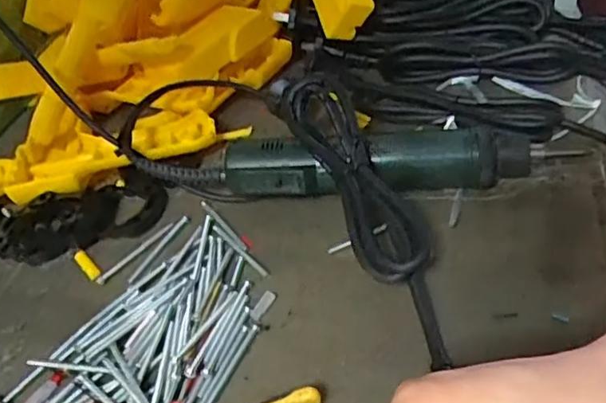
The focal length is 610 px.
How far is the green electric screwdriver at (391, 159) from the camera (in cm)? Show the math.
Opposite edges: (213, 167), (573, 156)
Physical size parallel to the image plane ≈ 25.1 cm
Size in the image = √((573 − 213)² + (167 − 156)²) = 360 px
Depth = focal length × physical size / size in the image = 610 × 25.1 / 360 = 42.5 cm
